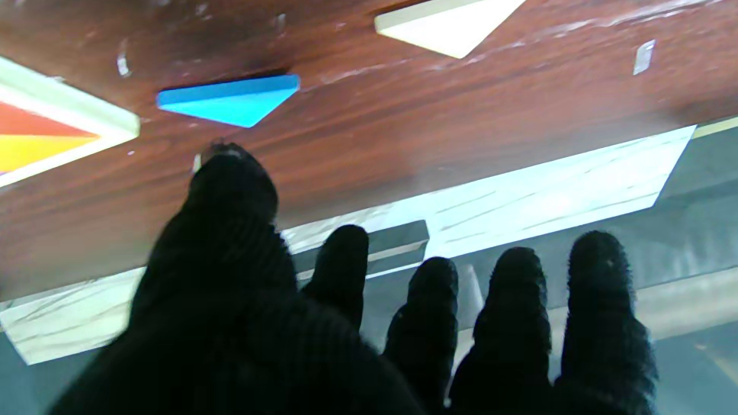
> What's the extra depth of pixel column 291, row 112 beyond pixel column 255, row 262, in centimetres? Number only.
16.9
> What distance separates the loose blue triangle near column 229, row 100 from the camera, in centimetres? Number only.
20.3
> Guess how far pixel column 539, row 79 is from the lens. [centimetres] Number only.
27.4
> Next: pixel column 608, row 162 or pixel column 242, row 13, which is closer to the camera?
pixel column 242, row 13
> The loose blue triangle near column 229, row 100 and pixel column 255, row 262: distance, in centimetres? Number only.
14.9
